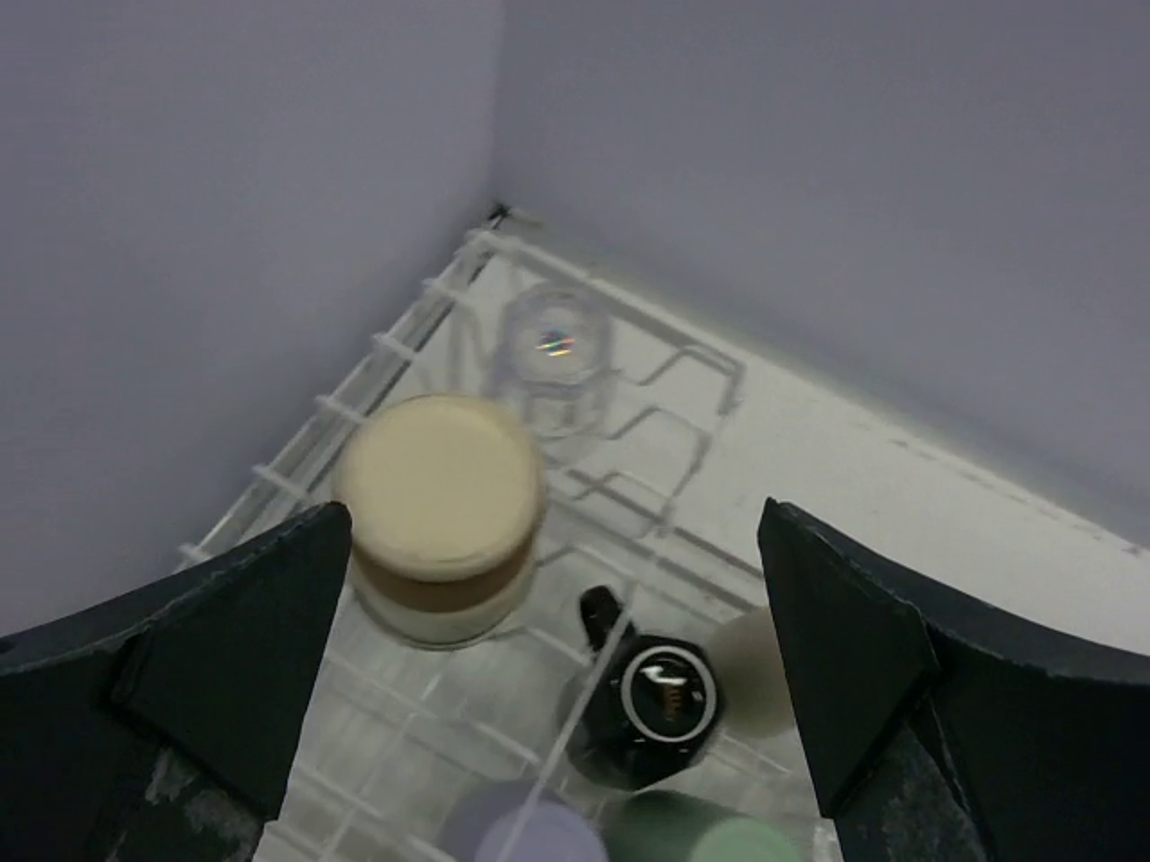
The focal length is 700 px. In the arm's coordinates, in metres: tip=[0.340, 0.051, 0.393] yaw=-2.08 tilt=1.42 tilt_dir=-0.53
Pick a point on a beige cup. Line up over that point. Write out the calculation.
Beige cup: at (441, 485)
Where the gripper would land: (467, 780)
Error right in the image ≈ -0.027 m
Error up in the image ≈ 0.048 m
Image right, in the arm's axes = (cos(yaw), sin(yaw)) = (cos(-2.08), sin(-2.08)) = (-0.487, -0.873)
Image up, in the arm's axes = (-sin(yaw), cos(yaw)) = (0.873, -0.487)
Move = error right × image right + error up × image up = -0.027 × (-0.487, -0.873) + 0.048 × (0.873, -0.487) = (0.055, 0.000) m
New position = tip + move = (0.340, 0.051) + (0.055, 0.000) = (0.395, 0.051) m
Distance to move = √(0.055² + 0.000²) = 0.055 m
Lined up to begin with (within 0.02 m)? 0.055 ≥ 0.02, so no
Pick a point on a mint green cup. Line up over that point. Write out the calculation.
Mint green cup: at (660, 825)
Where the gripper would land: (467, 780)
Error right in the image ≈ 0.092 m
Error up in the image ≈ -0.033 m
Image right, in the arm's axes = (cos(yaw), sin(yaw)) = (cos(-2.08), sin(-2.08)) = (-0.487, -0.873)
Image up, in the arm's axes = (-sin(yaw), cos(yaw)) = (0.873, -0.487)
Move = error right × image right + error up × image up = 0.092 × (-0.487, -0.873) + (-0.033) × (0.873, -0.487) = (-0.074, -0.064) m
New position = tip + move = (0.340, 0.051) + (-0.074, -0.064) = (0.266, -0.013) m
Distance to move = √((-0.074)² + (-0.064)²) = 0.098 m
Lined up to begin with (within 0.02 m)? 0.098 ≥ 0.02, so no
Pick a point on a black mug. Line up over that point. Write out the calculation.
Black mug: at (653, 713)
Where the gripper would land: (467, 780)
Error right in the image ≈ 0.083 m
Error up in the image ≈ 0.014 m
Image right, in the arm's axes = (cos(yaw), sin(yaw)) = (cos(-2.08), sin(-2.08)) = (-0.487, -0.873)
Image up, in the arm's axes = (-sin(yaw), cos(yaw)) = (0.873, -0.487)
Move = error right × image right + error up × image up = 0.083 × (-0.487, -0.873) + 0.014 × (0.873, -0.487) = (-0.028, -0.079) m
New position = tip + move = (0.340, 0.051) + (-0.028, -0.079) = (0.312, -0.028) m
Distance to move = √((-0.028)² + (-0.079)²) = 0.084 m
Lined up to begin with (within 0.02 m)? 0.084 ≥ 0.02, so no
